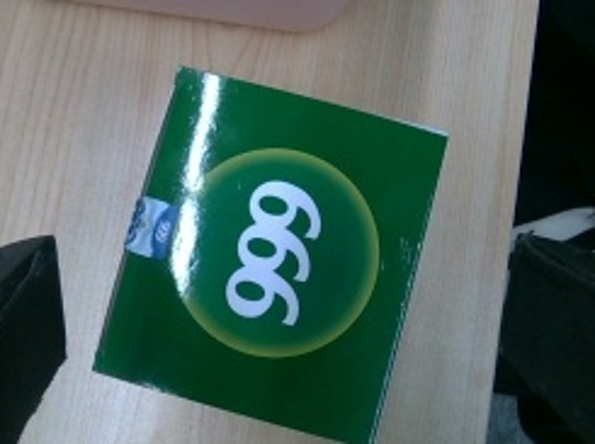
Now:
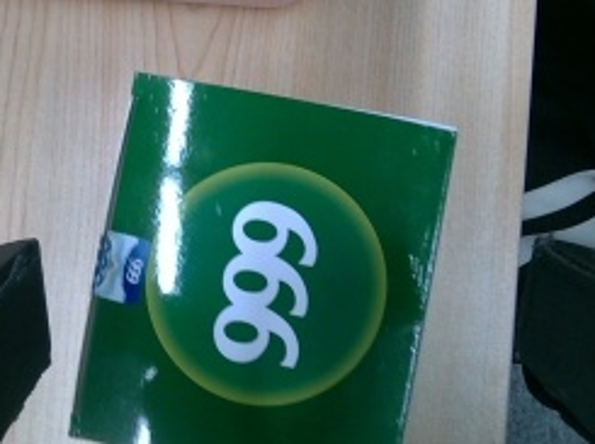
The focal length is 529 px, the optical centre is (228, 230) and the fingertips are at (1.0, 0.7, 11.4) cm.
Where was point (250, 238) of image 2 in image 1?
[264, 211]
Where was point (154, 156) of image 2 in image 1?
[188, 136]
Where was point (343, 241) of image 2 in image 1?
[344, 221]
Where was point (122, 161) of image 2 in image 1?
[161, 138]
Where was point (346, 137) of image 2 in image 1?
[352, 132]
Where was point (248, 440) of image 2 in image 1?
[249, 386]
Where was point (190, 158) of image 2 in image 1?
[218, 140]
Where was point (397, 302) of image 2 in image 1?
[386, 277]
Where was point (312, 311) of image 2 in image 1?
[312, 278]
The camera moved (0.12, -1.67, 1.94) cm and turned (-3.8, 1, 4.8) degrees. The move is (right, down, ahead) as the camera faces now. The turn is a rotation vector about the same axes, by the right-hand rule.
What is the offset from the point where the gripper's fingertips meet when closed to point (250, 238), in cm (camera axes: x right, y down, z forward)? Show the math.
In image 1: (264, 211)
Lens distortion: small
With the camera's turn undone = (264, 211) rotated by (3.8, -1, -4.8) degrees = (252, 173)
Shift in y = 173 - 238 = -65 px
Pixels from centre = 173 - 230 = -57 px
Depth = (focal length * move down - pixels from centre * move ahead) / shift = (529 * (-1.67) - (-57) * 1.94) / (-65) = (-883.43 - (-110.58)) / (-65) = -772.85 / (-65) = 11.9 cm
Right of the camera = (x - centre x) * depth / focal length = (250 - 228) * 11.9 / 529 = 0.5 cm
Down from the camera = (y - centre y) * depth / focal length = (238 - 230) * 11.9 / 529 = 0.2 cm
From the fingertips = (right, down, depth) - fingertips = (0.5, 0.2, 11.9) - (1.0, 0.7, 11.4) = (-0.5, -0.5, 0.5) cm
Between the fingers? maybe
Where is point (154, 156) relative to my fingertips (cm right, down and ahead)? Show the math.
In image 1: (188, 136)
Lens distortion: small
With the camera's turn undone = (188, 136) rotated by (3.8, -1, -4.8) degrees = (169, 103)
Shift in y = 103 - 156 = -53 px
Pixels from centre = 103 - 230 = -127 px
Depth = (focal length * move down - pixels from centre * move ahead) / shift = (529 * (-1.67) - (-127) * 1.94) / (-53) = (-883.43 - (-246.38)) / (-53) = -637.05 / (-53) = 12.0 cm
Right of the camera = (x - centre x) * depth / focal length = (154 - 228) * 12.0 / 529 = -1.7 cm
Down from the camera = (y - centre y) * depth / focal length = (156 - 230) * 12.0 / 529 = -1.7 cm
From the fingertips = (right, down, depth) - fingertips = (-1.7, -1.7, 12.0) - (1.0, 0.7, 11.4) = (-2.7, -2.4, 0.6) cm
Between the fingers? no
